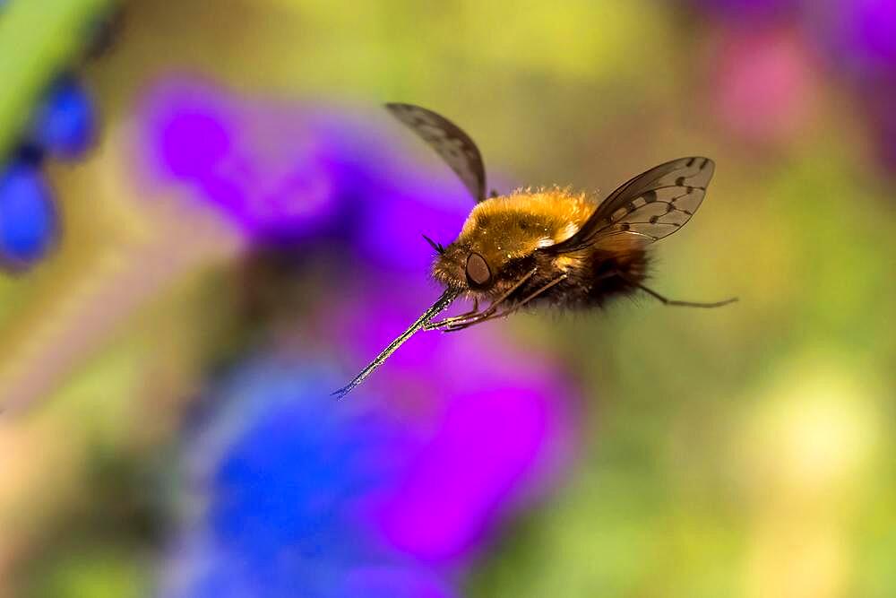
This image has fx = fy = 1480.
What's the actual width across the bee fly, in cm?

0.9 cm

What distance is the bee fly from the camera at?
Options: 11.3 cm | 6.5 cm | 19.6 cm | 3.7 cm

6.5 cm

